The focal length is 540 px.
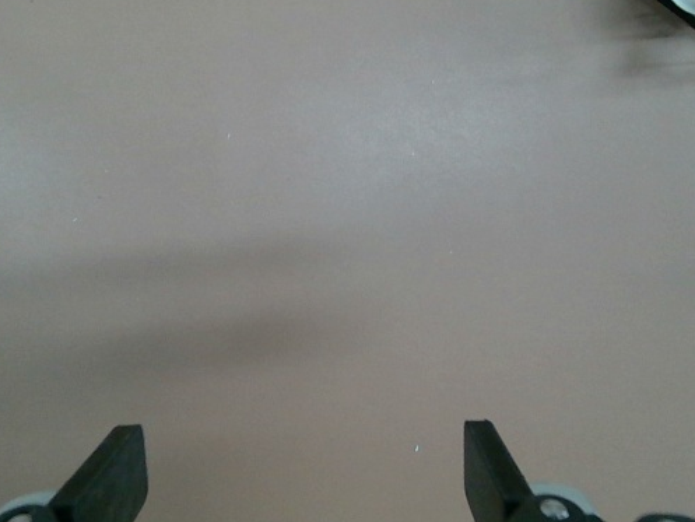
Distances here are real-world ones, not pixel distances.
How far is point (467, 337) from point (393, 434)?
0.136 meters

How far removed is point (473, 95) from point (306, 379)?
351 mm

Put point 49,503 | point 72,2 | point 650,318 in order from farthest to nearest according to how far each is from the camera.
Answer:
point 650,318
point 72,2
point 49,503

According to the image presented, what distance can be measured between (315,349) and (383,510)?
0.204 metres

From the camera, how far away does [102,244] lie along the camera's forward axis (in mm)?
569

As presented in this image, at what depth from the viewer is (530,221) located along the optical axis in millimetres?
576

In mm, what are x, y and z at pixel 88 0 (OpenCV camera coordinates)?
(-262, -263, 528)

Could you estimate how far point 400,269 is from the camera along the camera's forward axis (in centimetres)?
58.1

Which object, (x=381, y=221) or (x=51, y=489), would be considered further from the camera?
(x=51, y=489)

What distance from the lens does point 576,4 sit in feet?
1.768

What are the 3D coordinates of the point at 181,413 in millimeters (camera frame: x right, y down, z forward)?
(-183, 167, 602)

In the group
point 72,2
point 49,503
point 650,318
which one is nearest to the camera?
point 49,503

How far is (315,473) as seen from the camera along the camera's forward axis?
0.617 meters

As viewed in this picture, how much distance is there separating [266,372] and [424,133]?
30.7 cm

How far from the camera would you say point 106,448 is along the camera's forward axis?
135mm

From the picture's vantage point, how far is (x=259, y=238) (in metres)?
0.572

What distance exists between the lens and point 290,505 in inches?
24.50

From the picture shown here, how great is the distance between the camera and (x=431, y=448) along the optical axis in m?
0.615

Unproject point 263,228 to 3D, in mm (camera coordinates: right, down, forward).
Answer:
(-89, -34, 571)

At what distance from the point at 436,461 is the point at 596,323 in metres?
0.233

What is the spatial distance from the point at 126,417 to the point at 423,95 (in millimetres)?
473

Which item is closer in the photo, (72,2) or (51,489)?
(72,2)

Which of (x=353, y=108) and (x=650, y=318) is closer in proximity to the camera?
(x=353, y=108)
